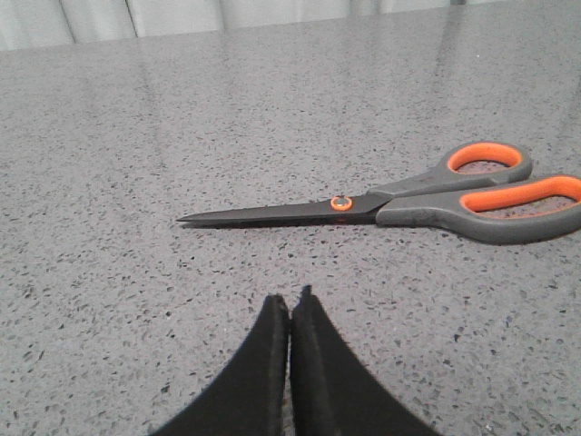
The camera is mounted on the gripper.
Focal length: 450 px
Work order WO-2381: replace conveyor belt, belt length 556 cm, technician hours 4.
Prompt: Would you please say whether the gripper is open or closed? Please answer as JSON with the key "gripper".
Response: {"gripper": "closed"}

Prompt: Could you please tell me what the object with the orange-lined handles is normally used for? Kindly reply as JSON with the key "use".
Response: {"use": "cutting materials such as paper or fabric"}

Prompt: When you look at this photo, can you tell me which of the two, the point at (122, 394) or the point at (562, 66), is positioned farther away from the camera that took it?
Response: point at (562, 66)

Prompt: Is the scissors at (427, 194) or the point at (256, 112) the nearer one?
Response: scissors at (427, 194)

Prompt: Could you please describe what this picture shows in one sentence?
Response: A pair of scissors with grey and orange handles lies on a speckled grey surface, with the dark tips of a gripper visible at the bottom edge.

Prompt: checking depth order, the point at (293, 201) or the point at (279, 157) nearer the camera?
Response: point at (293, 201)

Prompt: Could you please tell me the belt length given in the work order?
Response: The belt length is 556 cm.

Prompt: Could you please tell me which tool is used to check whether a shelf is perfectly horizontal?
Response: A spirit level

